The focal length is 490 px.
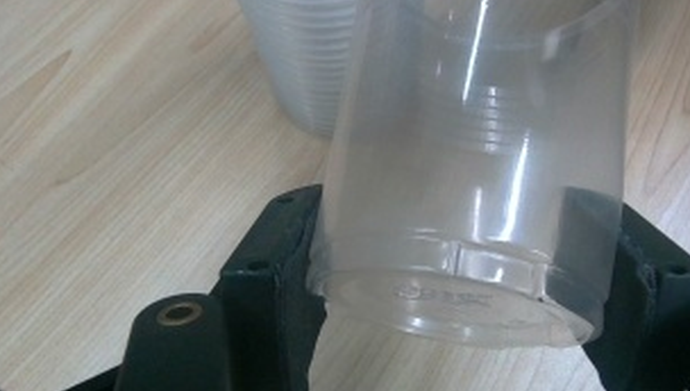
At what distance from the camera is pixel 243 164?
0.23 meters

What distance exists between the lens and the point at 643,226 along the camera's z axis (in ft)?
0.27

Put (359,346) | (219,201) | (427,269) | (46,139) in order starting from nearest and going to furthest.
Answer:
(427,269) → (359,346) → (219,201) → (46,139)

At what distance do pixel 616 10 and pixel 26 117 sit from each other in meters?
0.27

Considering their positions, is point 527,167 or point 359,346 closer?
point 527,167

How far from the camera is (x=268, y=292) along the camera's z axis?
74mm

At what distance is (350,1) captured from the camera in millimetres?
156

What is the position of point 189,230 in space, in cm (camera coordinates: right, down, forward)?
(-6.7, 1.5, 22.2)

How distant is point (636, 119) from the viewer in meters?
0.22

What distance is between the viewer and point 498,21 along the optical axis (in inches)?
2.99

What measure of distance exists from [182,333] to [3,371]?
185mm

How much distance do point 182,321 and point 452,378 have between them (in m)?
0.14

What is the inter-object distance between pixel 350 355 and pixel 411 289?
0.13 meters

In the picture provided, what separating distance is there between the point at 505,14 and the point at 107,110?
22.4cm

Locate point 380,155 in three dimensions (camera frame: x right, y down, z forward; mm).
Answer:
(6, -6, 78)

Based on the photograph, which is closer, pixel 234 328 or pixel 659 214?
pixel 234 328

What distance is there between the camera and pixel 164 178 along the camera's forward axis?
0.767ft

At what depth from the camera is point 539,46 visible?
0.245 ft

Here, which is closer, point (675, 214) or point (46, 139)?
point (675, 214)

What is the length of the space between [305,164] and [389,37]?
15.0cm

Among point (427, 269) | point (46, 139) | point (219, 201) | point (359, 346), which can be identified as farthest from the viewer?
point (46, 139)

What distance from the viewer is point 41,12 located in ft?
0.92

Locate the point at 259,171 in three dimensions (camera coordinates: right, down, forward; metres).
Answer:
(-0.038, -0.011, 0.230)
